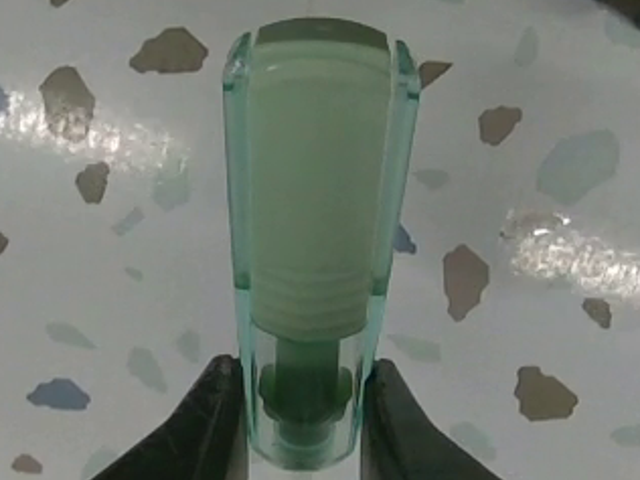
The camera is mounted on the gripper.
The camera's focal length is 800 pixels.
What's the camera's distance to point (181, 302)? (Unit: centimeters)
approx. 22.1 centimeters
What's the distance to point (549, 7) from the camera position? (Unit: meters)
approx. 0.183 meters
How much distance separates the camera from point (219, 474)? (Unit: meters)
approx. 0.093 meters
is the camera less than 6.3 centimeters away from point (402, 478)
no
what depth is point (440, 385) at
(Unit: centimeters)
approx. 22.0 centimeters
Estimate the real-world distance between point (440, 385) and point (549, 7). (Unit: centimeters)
approx. 10.2 centimeters
